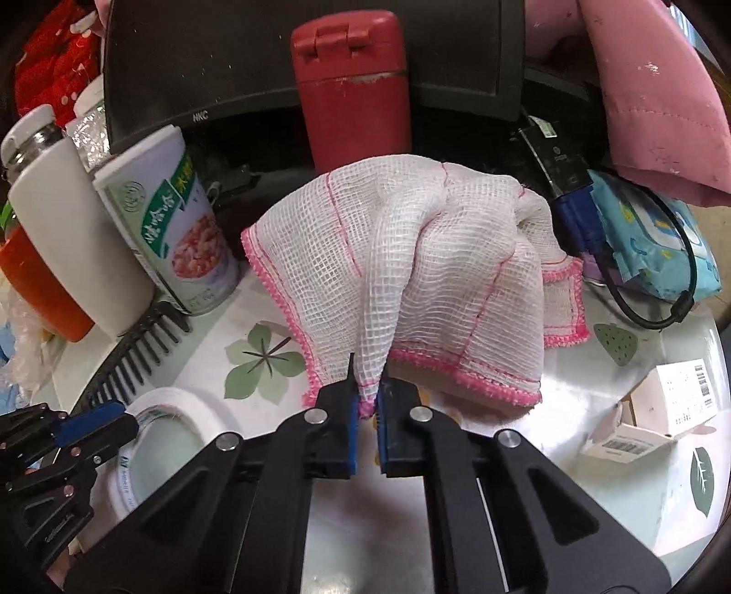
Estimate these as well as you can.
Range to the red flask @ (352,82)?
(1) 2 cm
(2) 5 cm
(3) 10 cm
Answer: (3)
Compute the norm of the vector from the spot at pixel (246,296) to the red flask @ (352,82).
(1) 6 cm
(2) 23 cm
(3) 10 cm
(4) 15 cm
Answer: (4)
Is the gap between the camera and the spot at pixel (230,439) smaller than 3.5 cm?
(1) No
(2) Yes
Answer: (1)
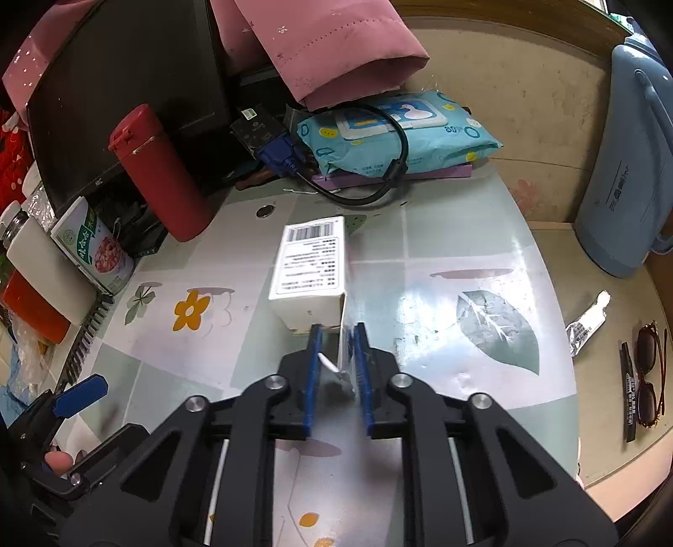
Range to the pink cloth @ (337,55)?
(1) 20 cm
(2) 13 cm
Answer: (2)
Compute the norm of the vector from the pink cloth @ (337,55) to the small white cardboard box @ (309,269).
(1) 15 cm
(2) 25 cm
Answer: (1)
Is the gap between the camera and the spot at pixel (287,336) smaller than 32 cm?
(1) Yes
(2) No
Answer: (1)
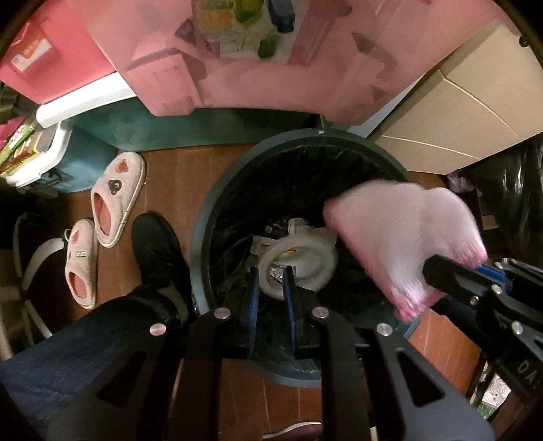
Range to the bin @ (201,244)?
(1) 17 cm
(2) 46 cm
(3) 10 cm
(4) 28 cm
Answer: (1)
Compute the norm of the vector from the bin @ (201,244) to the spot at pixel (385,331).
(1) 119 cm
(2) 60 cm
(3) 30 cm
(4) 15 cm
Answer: (4)
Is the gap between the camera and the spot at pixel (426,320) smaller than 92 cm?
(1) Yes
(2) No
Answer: (1)
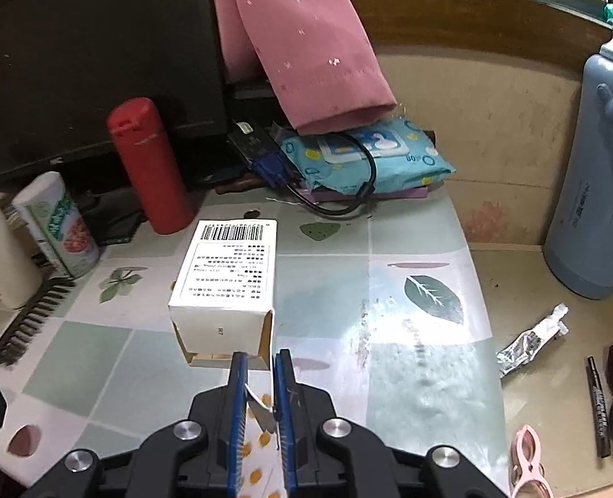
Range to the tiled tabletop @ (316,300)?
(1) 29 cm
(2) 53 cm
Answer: (1)
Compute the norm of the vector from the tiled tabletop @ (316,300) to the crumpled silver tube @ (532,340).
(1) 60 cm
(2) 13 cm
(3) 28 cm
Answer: (3)
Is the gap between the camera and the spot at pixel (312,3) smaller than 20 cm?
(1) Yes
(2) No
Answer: (2)
